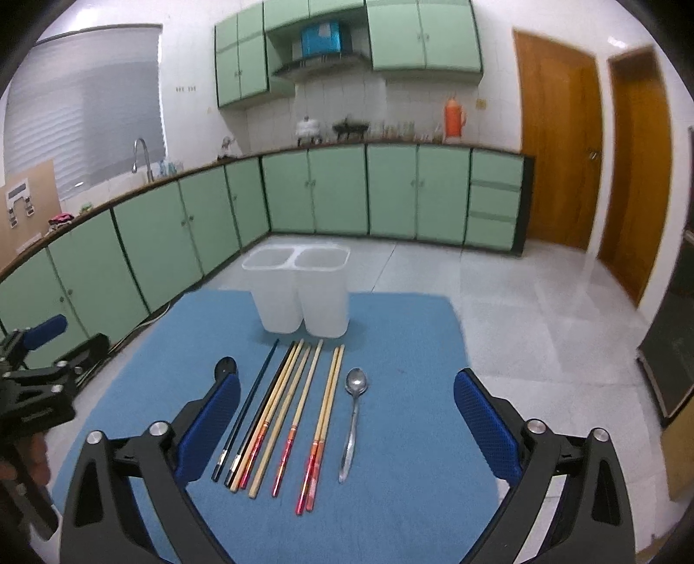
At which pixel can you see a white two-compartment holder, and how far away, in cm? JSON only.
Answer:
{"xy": [299, 295], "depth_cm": 36.1}

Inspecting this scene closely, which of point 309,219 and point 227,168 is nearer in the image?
point 227,168

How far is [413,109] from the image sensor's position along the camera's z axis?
1.791 meters

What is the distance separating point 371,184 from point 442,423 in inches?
70.65

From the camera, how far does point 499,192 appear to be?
147.4 centimetres

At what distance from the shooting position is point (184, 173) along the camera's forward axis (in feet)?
4.313

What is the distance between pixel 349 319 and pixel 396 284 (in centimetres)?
108.3

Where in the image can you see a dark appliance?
(677, 347)

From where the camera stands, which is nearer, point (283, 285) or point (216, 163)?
point (283, 285)

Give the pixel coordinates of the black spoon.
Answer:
(227, 365)

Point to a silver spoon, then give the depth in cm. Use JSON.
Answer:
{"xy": [356, 386], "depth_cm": 31.2}

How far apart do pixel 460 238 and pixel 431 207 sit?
1.020ft

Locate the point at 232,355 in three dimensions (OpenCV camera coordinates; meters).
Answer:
(-0.176, 0.092, 0.373)

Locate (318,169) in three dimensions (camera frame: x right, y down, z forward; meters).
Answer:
(-0.217, -0.960, 1.859)

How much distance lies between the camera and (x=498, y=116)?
1552 millimetres

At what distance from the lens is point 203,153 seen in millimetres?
1898

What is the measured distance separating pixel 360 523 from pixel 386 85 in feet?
8.403

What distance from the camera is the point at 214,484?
202mm

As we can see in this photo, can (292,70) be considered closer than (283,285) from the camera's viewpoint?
No

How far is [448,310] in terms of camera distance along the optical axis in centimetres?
43.8

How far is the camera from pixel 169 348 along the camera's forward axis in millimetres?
390

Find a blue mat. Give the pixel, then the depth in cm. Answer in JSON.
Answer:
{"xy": [412, 339], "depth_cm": 38.4}
